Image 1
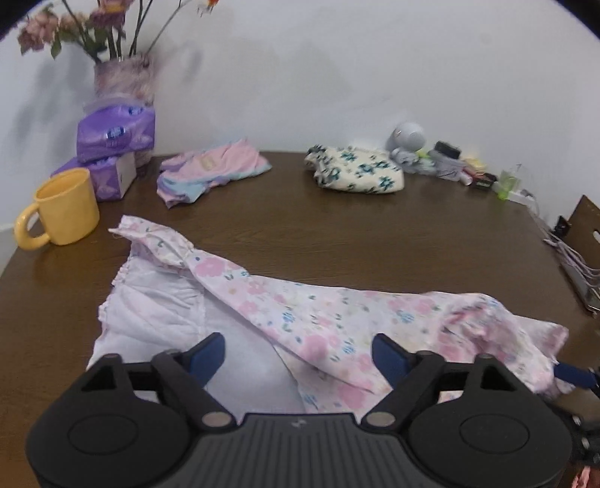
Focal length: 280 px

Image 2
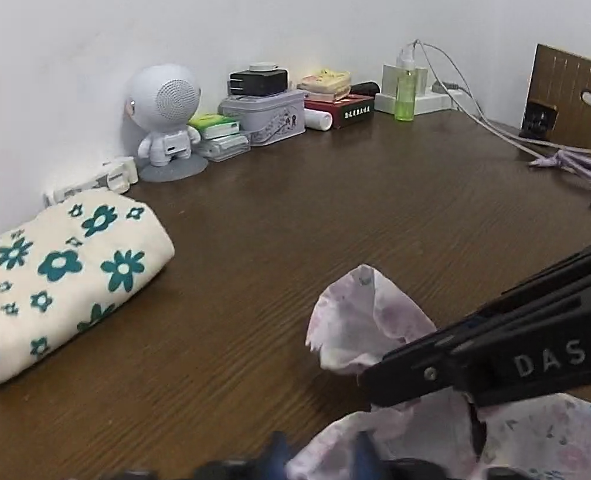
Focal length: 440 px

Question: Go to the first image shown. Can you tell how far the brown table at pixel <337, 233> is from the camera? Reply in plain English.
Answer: Somewhere near 39.1 cm.

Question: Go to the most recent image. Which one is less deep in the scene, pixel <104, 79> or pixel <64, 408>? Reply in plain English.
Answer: Closer: pixel <64, 408>

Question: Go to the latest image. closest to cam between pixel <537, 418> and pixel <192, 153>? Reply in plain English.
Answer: Pixel <537, 418>, by the look of it.

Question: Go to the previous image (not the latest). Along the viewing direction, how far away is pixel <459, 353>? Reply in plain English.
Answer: 25.1 cm, roughly.

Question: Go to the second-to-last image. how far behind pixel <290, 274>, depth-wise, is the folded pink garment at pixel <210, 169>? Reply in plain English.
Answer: Approximately 14.3 cm.

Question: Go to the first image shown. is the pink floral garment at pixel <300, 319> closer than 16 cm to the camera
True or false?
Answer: false

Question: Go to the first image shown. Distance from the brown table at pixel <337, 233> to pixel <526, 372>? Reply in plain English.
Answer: That's roughly 30.0 cm.

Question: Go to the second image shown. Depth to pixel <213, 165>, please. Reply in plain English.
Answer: Somewhere near 52.2 cm.

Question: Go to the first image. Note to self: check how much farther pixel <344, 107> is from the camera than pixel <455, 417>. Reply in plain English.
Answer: Around 54.6 cm, I think.

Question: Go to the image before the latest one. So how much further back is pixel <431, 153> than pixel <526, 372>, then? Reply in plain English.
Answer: Pixel <431, 153> is 52.4 cm farther back.

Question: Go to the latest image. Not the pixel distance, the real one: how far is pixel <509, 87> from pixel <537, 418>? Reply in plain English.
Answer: Roughly 133.3 cm in a straight line.

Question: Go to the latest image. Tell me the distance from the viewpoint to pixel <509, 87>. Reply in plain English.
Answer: Pixel <509, 87> sits about 123.6 cm away.

